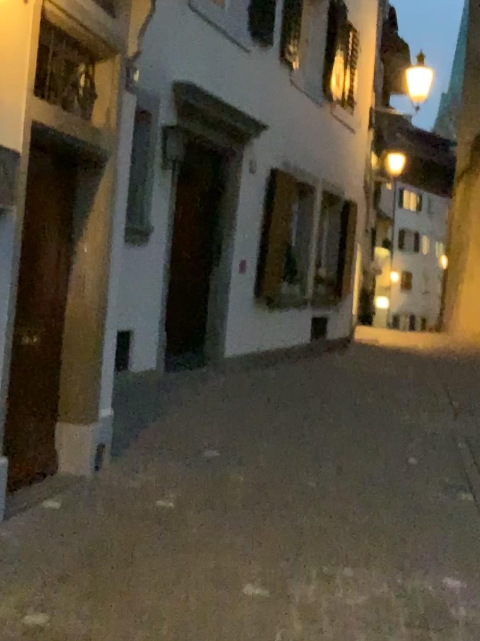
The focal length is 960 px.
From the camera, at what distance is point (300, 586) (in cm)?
405

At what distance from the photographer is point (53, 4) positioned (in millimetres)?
4424

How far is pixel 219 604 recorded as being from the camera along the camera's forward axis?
376 centimetres

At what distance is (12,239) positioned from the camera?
440 cm

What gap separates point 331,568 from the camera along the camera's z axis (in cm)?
432

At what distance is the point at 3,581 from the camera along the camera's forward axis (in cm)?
375

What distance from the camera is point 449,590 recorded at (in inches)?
165

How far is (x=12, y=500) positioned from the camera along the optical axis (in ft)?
15.7
